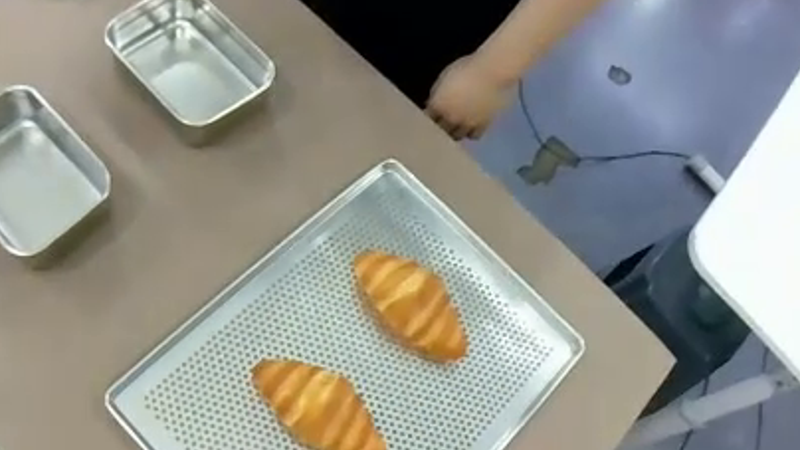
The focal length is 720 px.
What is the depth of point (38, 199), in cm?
68.8
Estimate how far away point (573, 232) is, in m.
1.904
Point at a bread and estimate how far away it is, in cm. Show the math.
Position in the image: (315, 405)
Endpoints: (292, 434), (353, 389)
Size in pixels = √((353 - 292)² + (434 - 389)²) = 76 px
True size ≈ 6.9 cm
Depth = focal length × true size / size in pixels = 720 × 6.9 / 76 = 65.4 cm
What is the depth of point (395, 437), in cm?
68.8
